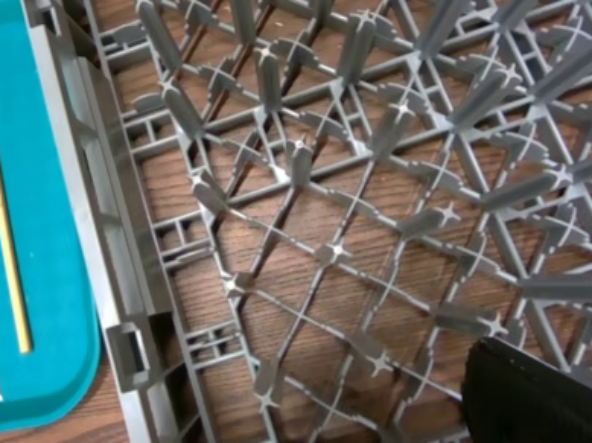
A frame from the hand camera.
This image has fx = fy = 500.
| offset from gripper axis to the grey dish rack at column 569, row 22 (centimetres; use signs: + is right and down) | (+21.2, -3.8) |
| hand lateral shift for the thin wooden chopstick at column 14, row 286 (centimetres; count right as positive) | -14.5 |
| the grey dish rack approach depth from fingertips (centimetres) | 25.1 |
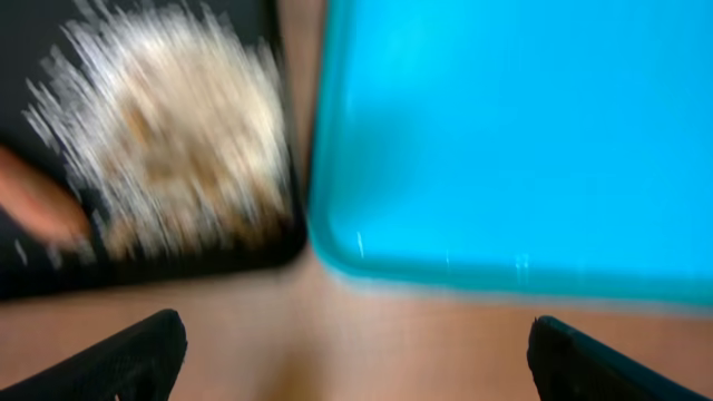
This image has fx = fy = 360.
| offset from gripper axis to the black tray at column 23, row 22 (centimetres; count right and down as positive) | (-17.8, -7.4) |
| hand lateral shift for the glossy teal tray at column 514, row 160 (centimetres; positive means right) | +11.0 |
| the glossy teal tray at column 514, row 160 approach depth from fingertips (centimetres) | 17.0 |
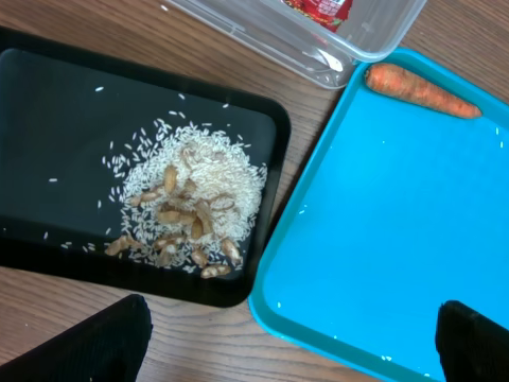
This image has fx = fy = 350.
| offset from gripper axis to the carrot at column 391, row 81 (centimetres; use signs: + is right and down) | (+8.6, -2.7) |
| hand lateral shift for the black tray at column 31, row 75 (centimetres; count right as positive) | -22.9 |
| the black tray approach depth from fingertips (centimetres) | 23.9 |
